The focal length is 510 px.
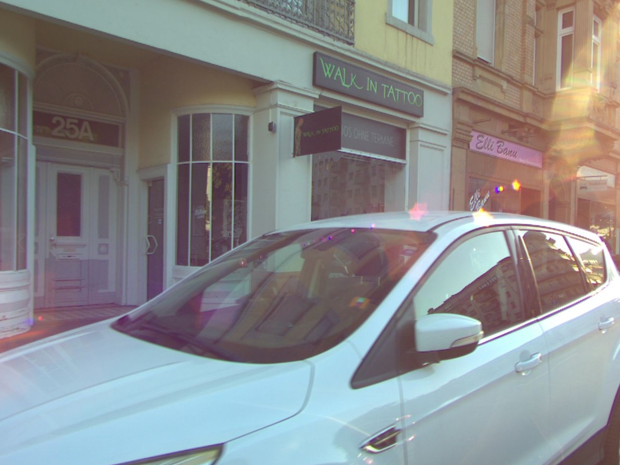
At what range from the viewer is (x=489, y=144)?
1214 cm

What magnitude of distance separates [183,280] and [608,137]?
609 inches

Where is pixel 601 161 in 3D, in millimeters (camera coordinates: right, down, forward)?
(9423, -2208, 17328)

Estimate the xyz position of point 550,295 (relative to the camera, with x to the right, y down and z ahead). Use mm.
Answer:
(1434, 363, 3161)

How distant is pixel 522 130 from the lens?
1338 cm

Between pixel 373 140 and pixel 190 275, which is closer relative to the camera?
pixel 190 275

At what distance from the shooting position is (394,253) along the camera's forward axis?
2.17 metres

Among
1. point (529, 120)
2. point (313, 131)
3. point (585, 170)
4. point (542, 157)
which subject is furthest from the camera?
point (585, 170)

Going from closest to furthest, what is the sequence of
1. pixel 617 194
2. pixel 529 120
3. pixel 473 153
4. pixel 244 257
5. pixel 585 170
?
pixel 244 257, pixel 473 153, pixel 529 120, pixel 585 170, pixel 617 194

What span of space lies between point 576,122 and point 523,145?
164 centimetres

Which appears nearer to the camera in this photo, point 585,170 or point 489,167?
point 489,167

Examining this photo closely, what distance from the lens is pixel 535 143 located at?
45.1 feet

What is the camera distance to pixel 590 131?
13.7m

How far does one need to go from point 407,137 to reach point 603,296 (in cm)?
763

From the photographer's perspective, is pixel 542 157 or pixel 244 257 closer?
pixel 244 257

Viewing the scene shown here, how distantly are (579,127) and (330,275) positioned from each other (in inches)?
495

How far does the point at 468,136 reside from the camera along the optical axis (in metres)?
11.4

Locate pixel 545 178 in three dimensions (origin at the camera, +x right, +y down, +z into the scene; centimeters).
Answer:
(627, -138, 1418)

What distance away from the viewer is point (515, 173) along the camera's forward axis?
13.0 meters

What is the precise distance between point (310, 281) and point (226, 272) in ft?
2.81

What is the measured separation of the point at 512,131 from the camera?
517 inches

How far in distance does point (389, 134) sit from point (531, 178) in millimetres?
5349

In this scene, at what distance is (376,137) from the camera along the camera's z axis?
981cm
